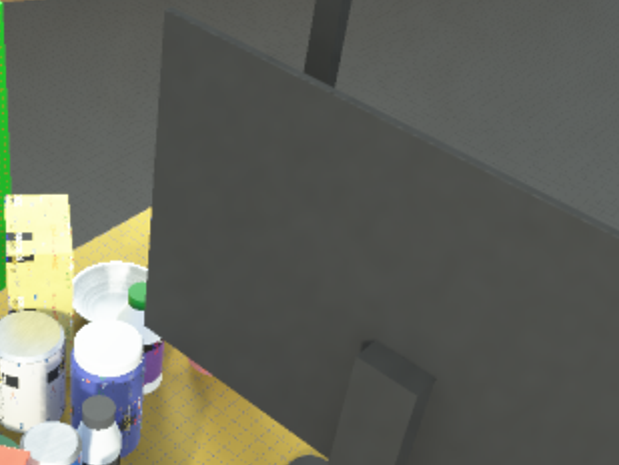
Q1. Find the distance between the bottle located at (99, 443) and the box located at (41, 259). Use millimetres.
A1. 198 millimeters

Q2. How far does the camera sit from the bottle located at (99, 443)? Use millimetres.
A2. 865 millimeters

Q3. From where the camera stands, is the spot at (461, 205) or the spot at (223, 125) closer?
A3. the spot at (461, 205)

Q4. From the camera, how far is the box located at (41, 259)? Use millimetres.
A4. 952 millimeters

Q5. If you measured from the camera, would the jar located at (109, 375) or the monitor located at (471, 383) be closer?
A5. the monitor

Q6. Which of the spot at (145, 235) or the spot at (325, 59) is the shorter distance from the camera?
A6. the spot at (145, 235)

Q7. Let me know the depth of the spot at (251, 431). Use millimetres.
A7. 1043 millimeters

